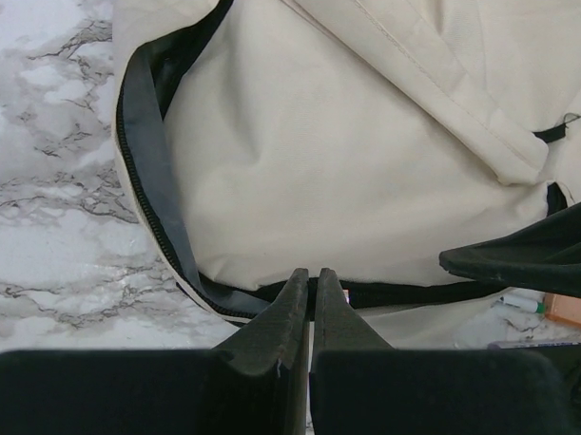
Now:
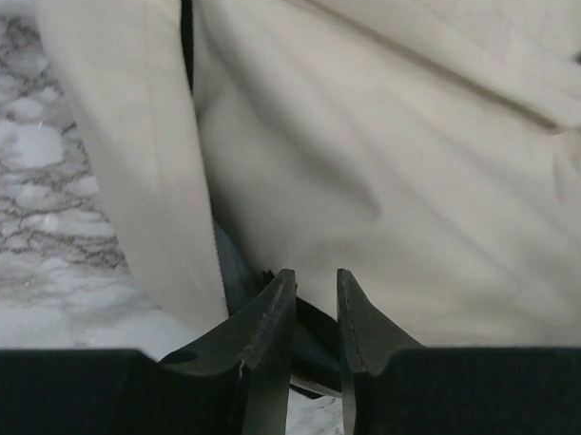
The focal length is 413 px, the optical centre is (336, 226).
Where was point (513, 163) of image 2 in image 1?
hidden
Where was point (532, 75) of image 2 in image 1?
[570, 172]
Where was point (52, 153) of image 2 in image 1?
hidden
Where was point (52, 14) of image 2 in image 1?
[216, 141]
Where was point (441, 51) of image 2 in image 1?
[483, 156]
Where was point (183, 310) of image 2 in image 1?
hidden
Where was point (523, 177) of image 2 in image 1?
hidden
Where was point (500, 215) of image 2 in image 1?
hidden
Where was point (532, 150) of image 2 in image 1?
hidden
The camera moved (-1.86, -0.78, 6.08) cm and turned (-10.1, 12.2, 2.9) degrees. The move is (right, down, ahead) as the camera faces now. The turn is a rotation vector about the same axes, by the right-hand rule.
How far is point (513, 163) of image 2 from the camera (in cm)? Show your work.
In image 1: hidden, so can't triangulate
Depth by eye ≈ 24.9 cm
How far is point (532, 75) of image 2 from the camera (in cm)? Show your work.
In image 1: (570, 172)
Lens distortion: small
Without the rotation = (570, 172) rotated by (10.1, -12.2, -2.9) degrees = (467, 94)
Disparity in x = 467 − 532 = -65 px
Pixels from centre = 467 − 336 = 131 px
Depth = (focal length × move right − pixels from centre × move ahead) ÷ disparity = (413 × (-1.86) − 131 × 6.08) ÷ (-65) = (-768.18 − 796.48) ÷ (-65) = -1564.66 ÷ (-65) = 24.1 cm
